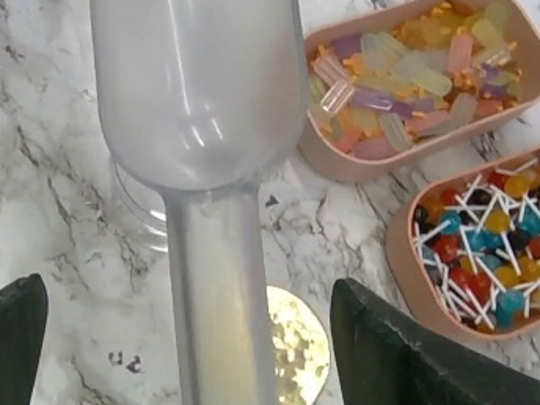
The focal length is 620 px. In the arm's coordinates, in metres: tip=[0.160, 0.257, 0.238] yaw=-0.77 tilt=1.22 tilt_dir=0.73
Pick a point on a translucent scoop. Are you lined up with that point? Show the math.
Translucent scoop: pixel (198, 51)
Going straight down, the gripper lands at: (181, 299)
Error right in the image ≈ 0.004 m
Error up in the image ≈ 0.068 m
Image right, in the arm's axes = (cos(yaw), sin(yaw)) = (cos(-0.77), sin(-0.77)) = (0.718, -0.696)
Image up, in the arm's axes = (-sin(yaw), cos(yaw)) = (0.696, 0.718)
Move = error right × image right + error up × image up = 0.004 × (0.718, -0.696) + 0.068 × (0.696, 0.718) = (0.050, 0.046) m
Goal = tip + move = (0.160, 0.257) + (0.050, 0.046) = (0.210, 0.303) m
Distance to move = √(0.050² + 0.046²) = 0.068 m
Lined up (within 0.02 m)? 0.068 ≥ 0.02, so no
